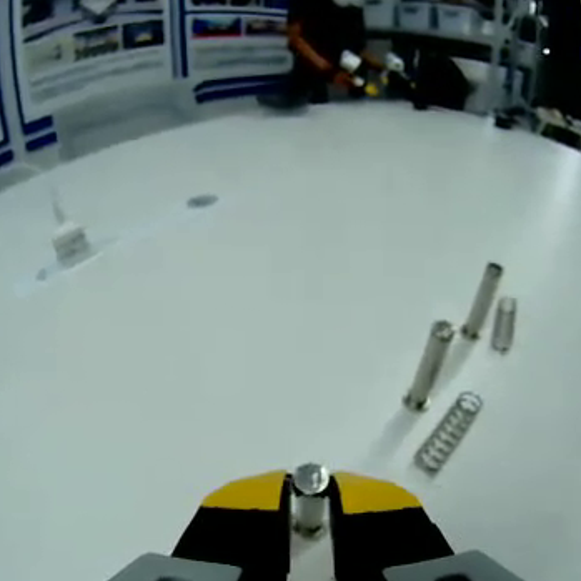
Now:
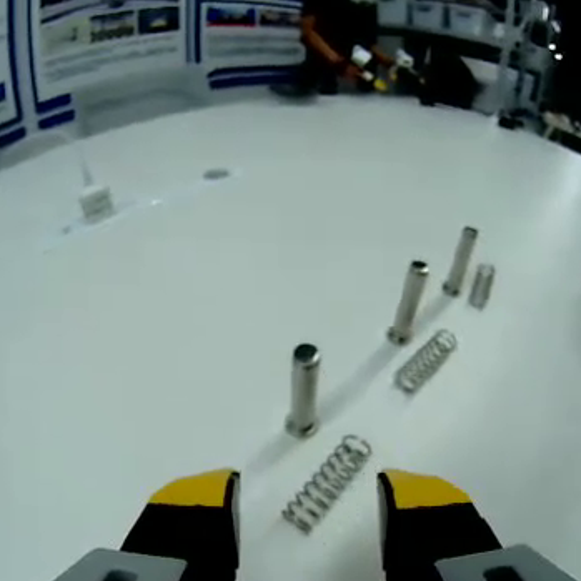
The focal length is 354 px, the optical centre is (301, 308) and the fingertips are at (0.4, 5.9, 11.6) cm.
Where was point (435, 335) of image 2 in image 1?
[458, 398]
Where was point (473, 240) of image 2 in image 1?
[498, 278]
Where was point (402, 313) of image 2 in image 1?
[422, 379]
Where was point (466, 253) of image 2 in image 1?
[490, 293]
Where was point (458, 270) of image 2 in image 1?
[479, 312]
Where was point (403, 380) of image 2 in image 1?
[427, 459]
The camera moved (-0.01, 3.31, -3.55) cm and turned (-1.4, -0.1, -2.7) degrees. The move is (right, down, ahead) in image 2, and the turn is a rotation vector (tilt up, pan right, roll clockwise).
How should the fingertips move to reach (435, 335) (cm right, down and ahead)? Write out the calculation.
Same point in image 1: (458, 398)
Lens distortion: too large to triangulate
Depth ≈ 22.4 cm
Right of the camera ≈ 8.9 cm
Down from the camera ≈ 1.8 cm
From the fingertips = (right, down, depth) − fingertips = (8.9, 1.8, 22.4) − (0.4, 5.9, 11.6) = (8.5, -4.1, 10.8) cm
Would the fingertips close on that exact spot? no
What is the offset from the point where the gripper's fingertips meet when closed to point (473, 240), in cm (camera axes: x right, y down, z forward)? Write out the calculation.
Same point in image 1: (498, 278)
Lens distortion: too large to triangulate
Depth ≈ 23.7 cm
Right of the camera ≈ 12.7 cm
Down from the camera ≈ -5.0 cm
From the fingertips = (right, down, depth) − fingertips = (12.7, -5.0, 23.7) − (0.4, 5.9, 11.6) = (12.3, -10.9, 12.1) cm
Would the fingertips close on that exact spot? no
